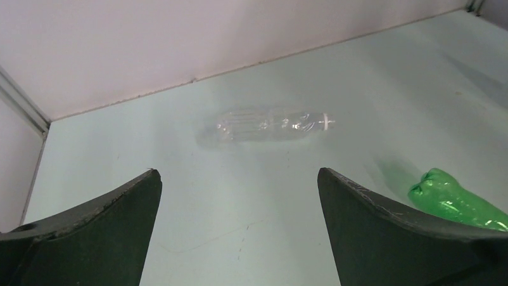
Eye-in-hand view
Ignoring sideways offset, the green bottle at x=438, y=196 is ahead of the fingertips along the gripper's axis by 3.4 inches.
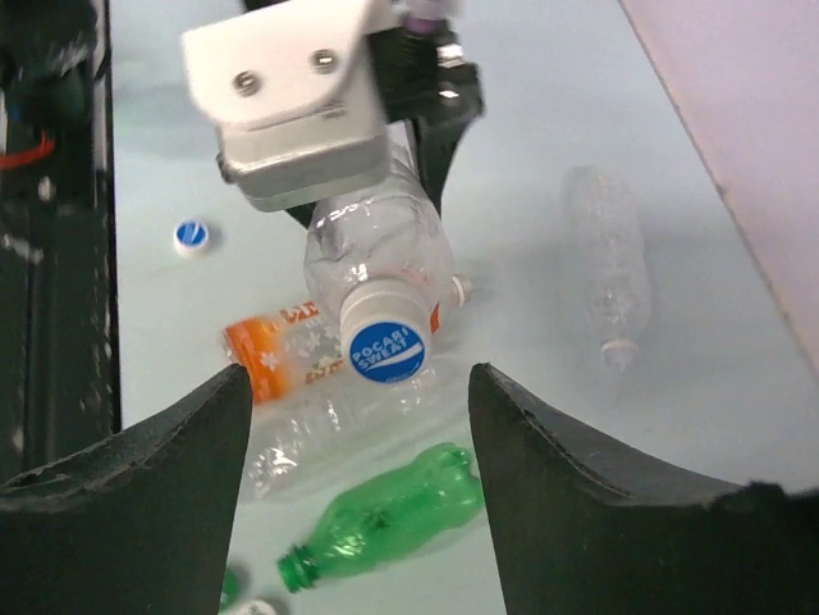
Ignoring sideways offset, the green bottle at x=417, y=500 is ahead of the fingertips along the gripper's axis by 2.5 inches.
